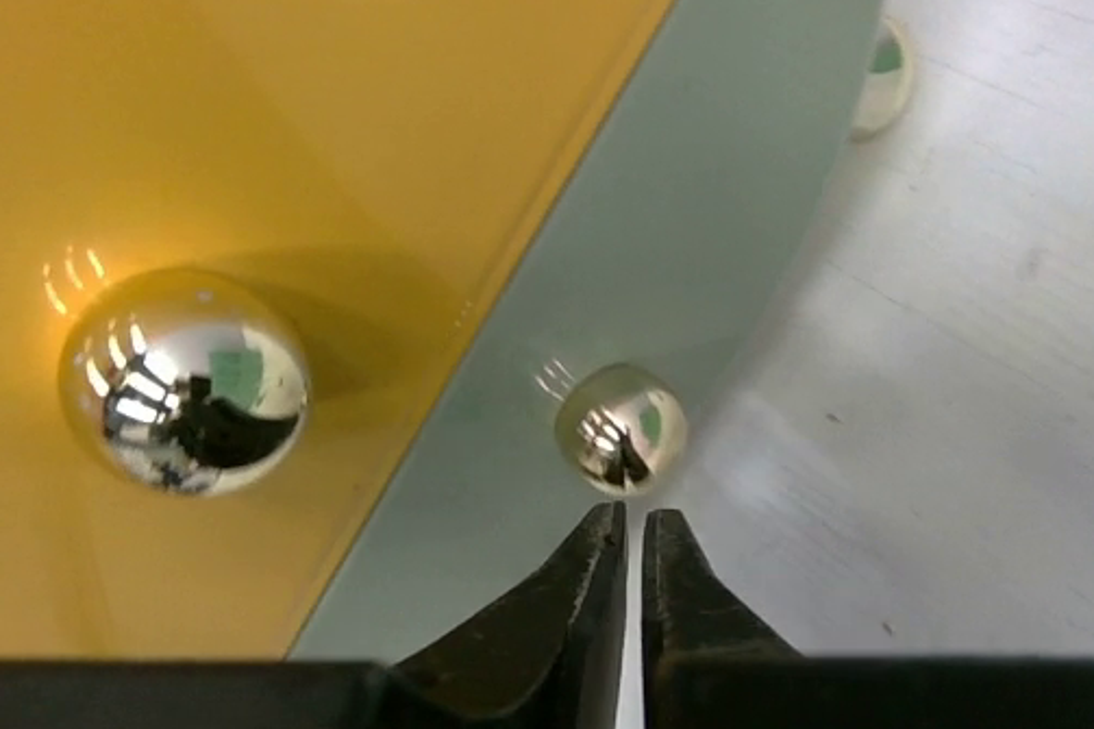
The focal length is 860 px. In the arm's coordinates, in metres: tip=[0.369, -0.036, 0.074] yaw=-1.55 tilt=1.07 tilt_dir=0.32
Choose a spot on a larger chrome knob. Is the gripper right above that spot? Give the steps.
Larger chrome knob: at (183, 377)
Going straight down, the gripper lands at: (763, 526)
Offset right in the image ≈ -0.002 m
Offset up in the image ≈ 0.014 m
Image right, in the arm's axes = (cos(yaw), sin(yaw)) = (cos(-1.55), sin(-1.55)) = (0.021, -1.000)
Image up, in the arm's axes = (-sin(yaw), cos(yaw)) = (1.000, 0.021)
Move = offset right × image right + offset up × image up = -0.002 × (0.021, -1.000) + 0.014 × (1.000, 0.021) = (0.014, 0.002) m
Goal = tip + move = (0.369, -0.036) + (0.014, 0.002) = (0.383, -0.034) m
Distance to move = √(0.014² + 0.002²) = 0.014 m
Lined up (within 0.02 m)? 0.014 < 0.02, so yes
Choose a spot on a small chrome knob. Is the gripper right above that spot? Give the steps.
Small chrome knob: at (620, 431)
Going straight down, the gripper lands at: (763, 526)
Offset right in the image ≈ 0.001 m
Offset up in the image ≈ 0.016 m
Image right, in the arm's axes = (cos(yaw), sin(yaw)) = (cos(-1.55), sin(-1.55)) = (0.021, -1.000)
Image up, in the arm's axes = (-sin(yaw), cos(yaw)) = (1.000, 0.021)
Move = offset right × image right + offset up × image up = 0.001 × (0.021, -1.000) + 0.016 × (1.000, 0.021) = (0.016, -0.001) m
Goal = tip + move = (0.369, -0.036) + (0.016, -0.001) = (0.385, -0.037) m
Distance to move = √(0.016² + (-0.001)²) = 0.016 m
Lined up (within 0.02 m)? 0.016 < 0.02, so yes
